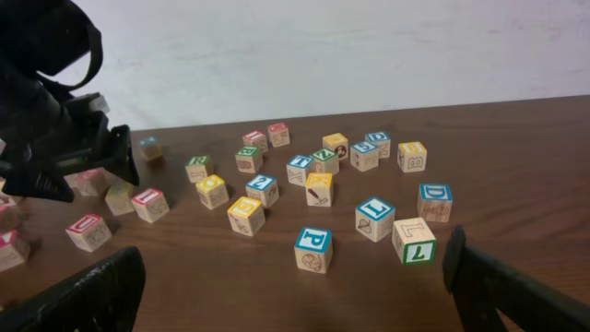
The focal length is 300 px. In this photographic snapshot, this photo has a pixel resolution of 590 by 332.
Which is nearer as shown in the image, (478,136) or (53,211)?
(53,211)

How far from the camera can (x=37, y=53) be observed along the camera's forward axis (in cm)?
26.6

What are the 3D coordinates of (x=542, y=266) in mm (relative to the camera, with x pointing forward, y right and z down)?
(269, 228, 93)

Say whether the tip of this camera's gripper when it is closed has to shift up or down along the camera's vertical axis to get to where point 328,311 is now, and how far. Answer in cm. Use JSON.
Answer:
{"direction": "down", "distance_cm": 9.2}

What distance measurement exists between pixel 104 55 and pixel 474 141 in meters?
0.692

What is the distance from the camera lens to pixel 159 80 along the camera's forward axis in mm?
607

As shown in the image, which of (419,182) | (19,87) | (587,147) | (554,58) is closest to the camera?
(19,87)

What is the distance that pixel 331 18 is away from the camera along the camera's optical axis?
52.6 cm

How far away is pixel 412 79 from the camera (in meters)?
0.571

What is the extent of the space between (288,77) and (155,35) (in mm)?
262

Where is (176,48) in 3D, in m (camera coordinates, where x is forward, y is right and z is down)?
(0.571, -0.221, -0.223)

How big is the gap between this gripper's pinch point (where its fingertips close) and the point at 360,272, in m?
0.213

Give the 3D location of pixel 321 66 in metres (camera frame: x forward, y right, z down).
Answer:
(0.570, 0.056, -0.186)

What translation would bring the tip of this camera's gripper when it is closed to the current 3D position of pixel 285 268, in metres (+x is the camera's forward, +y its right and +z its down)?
(0.206, -0.007, 0.070)

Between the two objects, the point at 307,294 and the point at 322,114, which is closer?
the point at 307,294

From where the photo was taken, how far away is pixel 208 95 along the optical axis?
61.6 cm

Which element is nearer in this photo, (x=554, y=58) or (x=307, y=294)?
(x=307, y=294)

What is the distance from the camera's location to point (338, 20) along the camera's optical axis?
52.7 cm

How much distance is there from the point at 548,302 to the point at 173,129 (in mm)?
671

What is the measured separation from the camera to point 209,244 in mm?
341

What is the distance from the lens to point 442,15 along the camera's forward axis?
0.510m

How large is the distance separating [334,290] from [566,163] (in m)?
0.366

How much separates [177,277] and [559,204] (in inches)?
16.74

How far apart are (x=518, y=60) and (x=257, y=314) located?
0.613m

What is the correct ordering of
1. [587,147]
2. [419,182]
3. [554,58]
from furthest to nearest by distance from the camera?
[554,58] > [587,147] > [419,182]

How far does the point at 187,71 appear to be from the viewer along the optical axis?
592 mm

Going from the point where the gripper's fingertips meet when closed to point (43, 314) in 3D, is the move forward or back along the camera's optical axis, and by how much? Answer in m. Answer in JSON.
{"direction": "back", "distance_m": 0.034}
